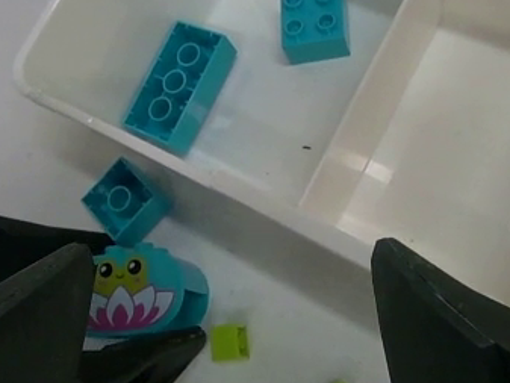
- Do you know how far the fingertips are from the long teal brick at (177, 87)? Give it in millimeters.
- ~183 mm
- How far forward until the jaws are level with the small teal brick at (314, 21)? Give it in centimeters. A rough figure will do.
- ~16 cm
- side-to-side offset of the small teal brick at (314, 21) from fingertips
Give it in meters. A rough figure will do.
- 0.04 m to the right
